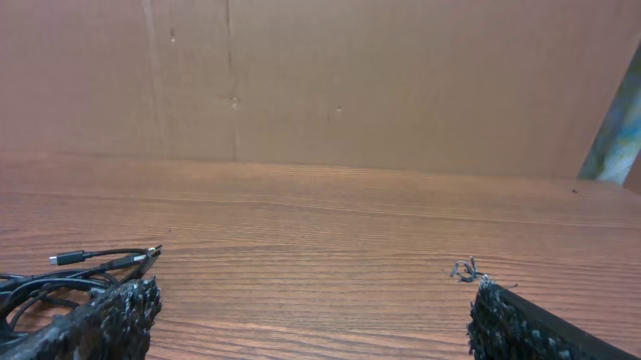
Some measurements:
Q1. How far is the point at (250, 210) away from the point at (531, 249), in cm? Reply in plain English.
A1. The point at (250, 210) and the point at (531, 249) sit about 38.2 centimetres from each other.

Q2. Please report the distance between the lens and the point at (396, 261). Report lengths in cm. Reply in plain English.
A2. From where the picture was taken, the point at (396, 261) is about 38.5 centimetres away.

Q3. Tell me how far it is between the point at (515, 99) and the point at (517, 132). Report lengths in cm. Reply in plain English.
A3. Measured point to point, the point at (515, 99) and the point at (517, 132) are 6.3 centimetres apart.

Q4. How far is it from the point at (396, 261) over to the point at (296, 225), in cm? Reply in plain English.
A4. distance from the point at (396, 261) to the point at (296, 225) is roughly 14.0 centimetres

